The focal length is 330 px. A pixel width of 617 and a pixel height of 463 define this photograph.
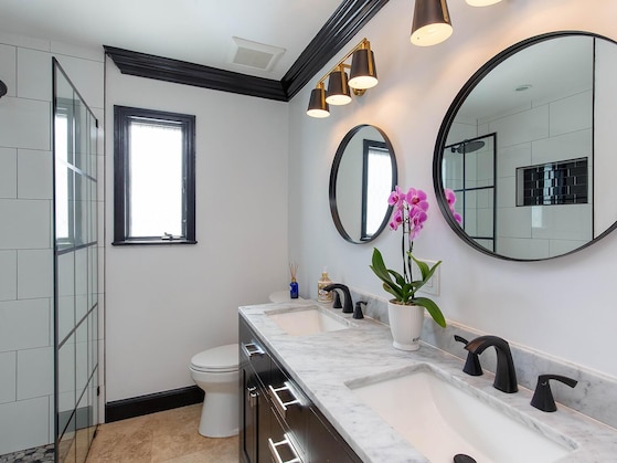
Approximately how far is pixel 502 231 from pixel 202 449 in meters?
2.04

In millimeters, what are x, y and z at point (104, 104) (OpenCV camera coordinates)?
(-1349, -840, 2224)

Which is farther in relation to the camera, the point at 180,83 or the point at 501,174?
the point at 180,83

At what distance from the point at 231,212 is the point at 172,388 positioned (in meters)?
1.34

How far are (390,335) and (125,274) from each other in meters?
1.86

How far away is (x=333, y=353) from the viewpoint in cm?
117

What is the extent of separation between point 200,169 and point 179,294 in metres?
0.93

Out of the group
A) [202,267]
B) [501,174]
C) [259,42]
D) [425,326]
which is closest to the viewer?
[501,174]

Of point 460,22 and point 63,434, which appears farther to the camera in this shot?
point 63,434

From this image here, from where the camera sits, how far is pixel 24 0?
68.7 inches

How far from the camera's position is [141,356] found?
7.67 feet

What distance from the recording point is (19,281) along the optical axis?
162cm

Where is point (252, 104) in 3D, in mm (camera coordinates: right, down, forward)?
(-444, -1006, 2629)

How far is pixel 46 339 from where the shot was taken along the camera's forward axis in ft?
5.04

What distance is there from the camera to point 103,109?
2216 millimetres

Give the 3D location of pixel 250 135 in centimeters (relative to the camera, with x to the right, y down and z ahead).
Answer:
(-46, -76, 263)

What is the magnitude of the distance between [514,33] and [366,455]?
1.20m

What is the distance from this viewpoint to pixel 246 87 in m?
2.57

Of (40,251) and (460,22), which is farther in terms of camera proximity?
(40,251)

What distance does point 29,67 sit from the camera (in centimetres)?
161

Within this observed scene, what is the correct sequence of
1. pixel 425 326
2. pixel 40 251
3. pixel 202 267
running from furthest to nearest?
1. pixel 202 267
2. pixel 40 251
3. pixel 425 326

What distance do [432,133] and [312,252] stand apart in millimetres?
1240

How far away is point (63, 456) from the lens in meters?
1.52
